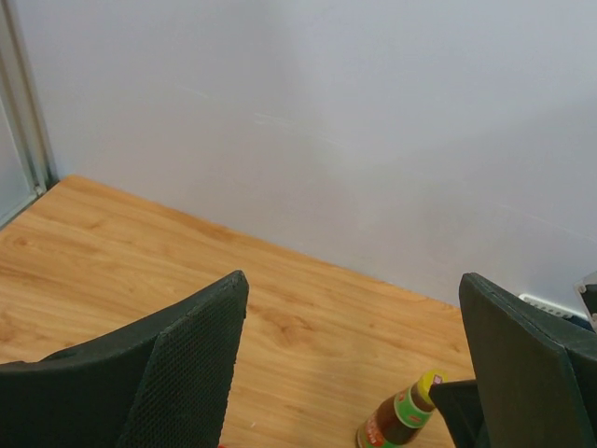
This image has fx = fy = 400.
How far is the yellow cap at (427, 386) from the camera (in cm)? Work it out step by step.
Real span ~ 3.2 cm
Edges: (422, 398), (437, 369)
Apparent span = sqrt((437 - 422)**2 + (398 - 369)**2) = 33 px
Distance = focal length * real span / apparent span = 400 * 3.2 / 33 = 38.8 cm
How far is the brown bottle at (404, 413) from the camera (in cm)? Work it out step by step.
Real span ~ 4.5 cm
Edges: (388, 399), (420, 428)
Apparent span = sqrt((420 - 388)**2 + (428 - 399)**2) = 43 px
Distance = focal length * real span / apparent span = 400 * 4.5 / 43 = 41.9 cm
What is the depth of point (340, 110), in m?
0.530
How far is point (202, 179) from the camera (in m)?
0.637
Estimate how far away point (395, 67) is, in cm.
48.5
